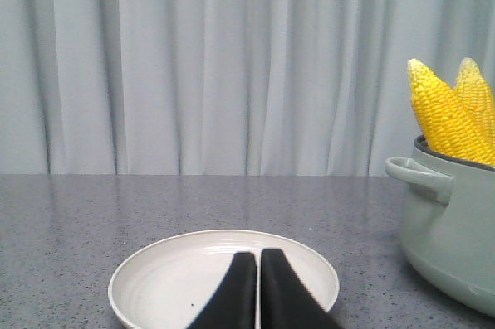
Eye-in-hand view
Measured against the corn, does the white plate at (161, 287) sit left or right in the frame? left
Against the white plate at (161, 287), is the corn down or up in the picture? up
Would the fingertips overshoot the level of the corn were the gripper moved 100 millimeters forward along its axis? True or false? False
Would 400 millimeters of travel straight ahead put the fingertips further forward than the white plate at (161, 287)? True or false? True
